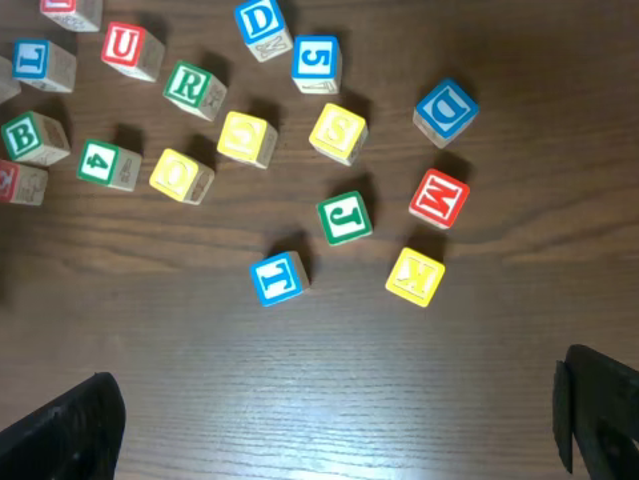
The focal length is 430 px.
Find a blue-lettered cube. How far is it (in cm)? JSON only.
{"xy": [280, 278], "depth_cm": 29.6}
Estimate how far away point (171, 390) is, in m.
0.339
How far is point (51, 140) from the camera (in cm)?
33.8
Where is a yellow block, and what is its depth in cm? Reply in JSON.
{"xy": [418, 272], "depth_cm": 28.2}
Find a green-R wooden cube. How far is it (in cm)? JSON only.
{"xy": [196, 92], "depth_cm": 30.7}
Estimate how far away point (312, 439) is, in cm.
32.0
